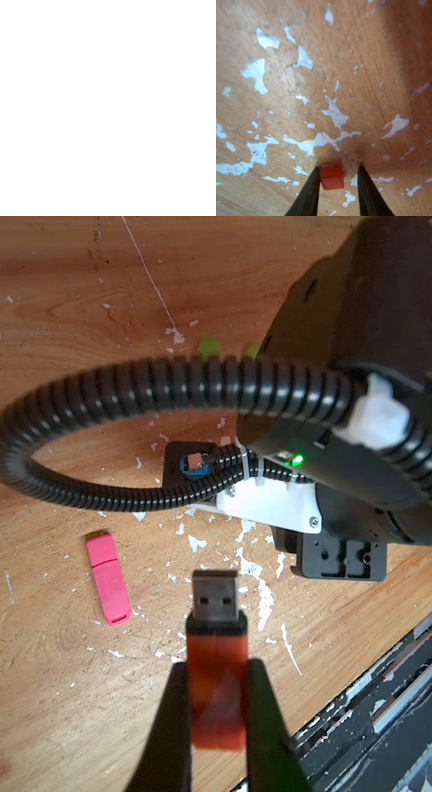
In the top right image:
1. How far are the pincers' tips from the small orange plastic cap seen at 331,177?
Distance is 0.3 inches.
